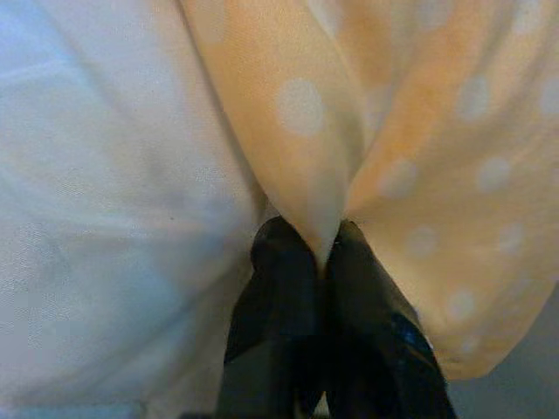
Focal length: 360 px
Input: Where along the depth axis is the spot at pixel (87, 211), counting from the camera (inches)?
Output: 2.8in.
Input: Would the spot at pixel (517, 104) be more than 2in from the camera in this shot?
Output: yes
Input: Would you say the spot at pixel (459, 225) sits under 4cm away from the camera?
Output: no
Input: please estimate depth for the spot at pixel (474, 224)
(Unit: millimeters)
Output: About 106mm.
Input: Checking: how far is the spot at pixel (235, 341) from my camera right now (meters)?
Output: About 0.061m from the camera.
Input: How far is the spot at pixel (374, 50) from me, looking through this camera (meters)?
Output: About 0.073m from the camera.
